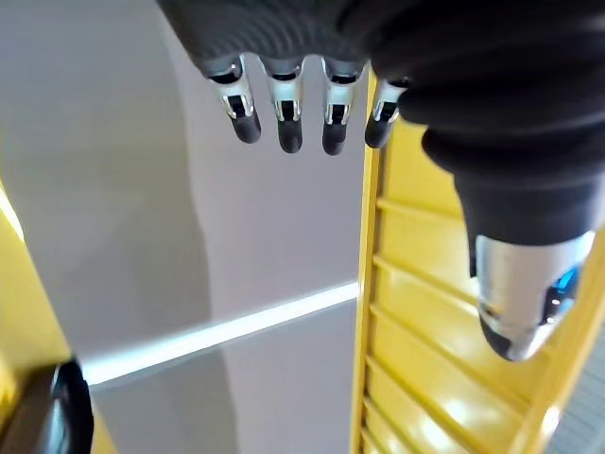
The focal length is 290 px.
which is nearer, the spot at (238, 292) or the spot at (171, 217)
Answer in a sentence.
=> The nearer to the camera, of the spot at (238, 292) and the spot at (171, 217), is the spot at (171, 217).
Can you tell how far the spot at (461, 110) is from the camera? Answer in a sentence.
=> From the viewpoint of this photo, the spot at (461, 110) is 68 mm away.
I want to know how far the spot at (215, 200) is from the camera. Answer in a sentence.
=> In camera coordinates, the spot at (215, 200) has a depth of 839 mm.
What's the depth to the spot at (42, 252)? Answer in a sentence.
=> The estimated depth of the spot at (42, 252) from the camera is 681 mm.
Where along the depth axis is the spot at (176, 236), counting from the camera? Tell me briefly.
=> The spot at (176, 236) sits 815 mm from the camera.
